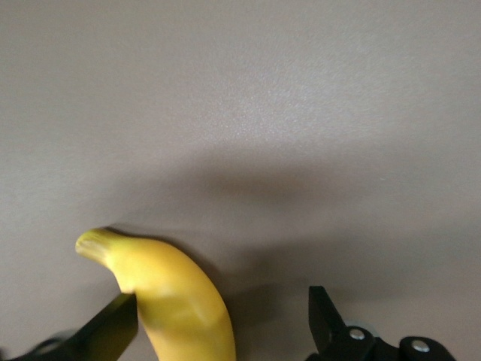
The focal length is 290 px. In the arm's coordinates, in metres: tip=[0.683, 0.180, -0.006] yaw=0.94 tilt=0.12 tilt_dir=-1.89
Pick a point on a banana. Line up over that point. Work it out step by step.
Banana: pixel (176, 297)
Where the gripper would land: (224, 293)
Gap right in the image ≈ -0.021 m
Gap up in the image ≈ 0.007 m
Image right, in the arm's axes = (cos(yaw), sin(yaw)) = (cos(0.94), sin(0.94)) = (0.590, 0.808)
Image up, in the arm's axes = (-sin(yaw), cos(yaw)) = (-0.808, 0.590)
Move = gap right × image right + gap up × image up = -0.021 × (0.590, 0.808) + 0.007 × (-0.808, 0.590) = (-0.018, -0.013) m
Goal = tip + move = (0.683, 0.180) + (-0.018, -0.013) = (0.665, 0.167) m
Length of the move = √((-0.018)² + (-0.013)²) = 0.022 m
Lined up before moving (within 0.02 m)? 0.022 ≥ 0.02, so no
